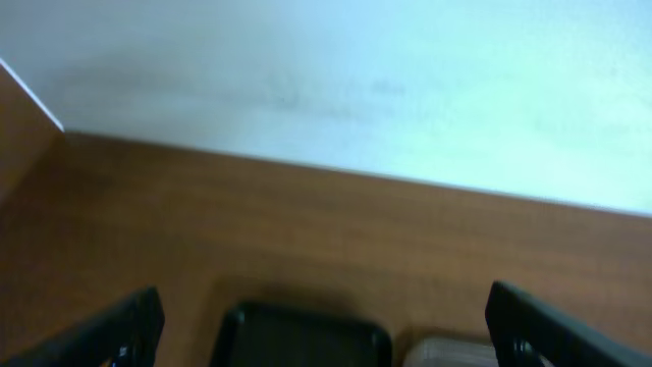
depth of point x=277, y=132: 0.467 metres
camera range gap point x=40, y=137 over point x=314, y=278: 0.090 metres
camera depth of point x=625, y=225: 0.483 metres
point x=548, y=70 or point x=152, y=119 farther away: point x=152, y=119
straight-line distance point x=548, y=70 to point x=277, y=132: 0.326 metres
